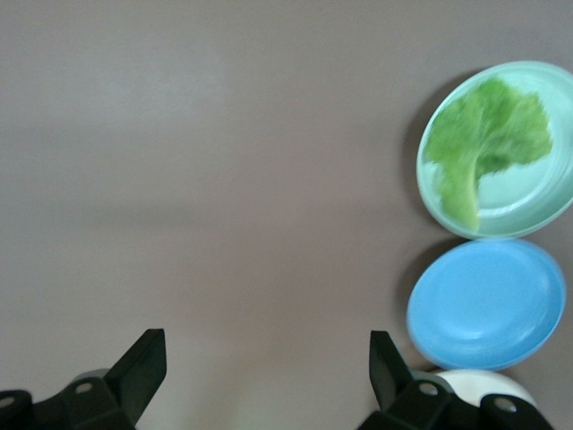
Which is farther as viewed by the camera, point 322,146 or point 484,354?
point 484,354

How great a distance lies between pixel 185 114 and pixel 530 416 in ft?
1.373

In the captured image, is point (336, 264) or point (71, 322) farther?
point (71, 322)

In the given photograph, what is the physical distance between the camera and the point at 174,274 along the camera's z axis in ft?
1.593

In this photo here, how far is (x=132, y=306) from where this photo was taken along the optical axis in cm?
50.5

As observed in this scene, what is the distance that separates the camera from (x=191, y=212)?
457 mm

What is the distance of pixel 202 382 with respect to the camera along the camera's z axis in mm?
541

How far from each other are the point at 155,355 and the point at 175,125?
341mm

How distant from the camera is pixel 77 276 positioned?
19.45 inches

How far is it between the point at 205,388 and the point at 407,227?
15.54 inches

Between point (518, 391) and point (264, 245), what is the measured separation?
0.423m

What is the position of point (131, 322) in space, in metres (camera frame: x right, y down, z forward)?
(-0.235, 0.153, 0.513)

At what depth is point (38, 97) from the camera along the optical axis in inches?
16.56

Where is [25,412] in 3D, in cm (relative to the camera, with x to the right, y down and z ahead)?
(-7.4, 5.5, 9.7)

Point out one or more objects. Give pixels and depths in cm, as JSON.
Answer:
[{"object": "blue plate", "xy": [487, 305], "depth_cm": 47.1}, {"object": "lettuce", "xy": [487, 142], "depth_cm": 39.1}]

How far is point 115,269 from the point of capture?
0.488 metres

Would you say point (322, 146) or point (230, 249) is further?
point (230, 249)

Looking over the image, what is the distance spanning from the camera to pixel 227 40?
392 mm
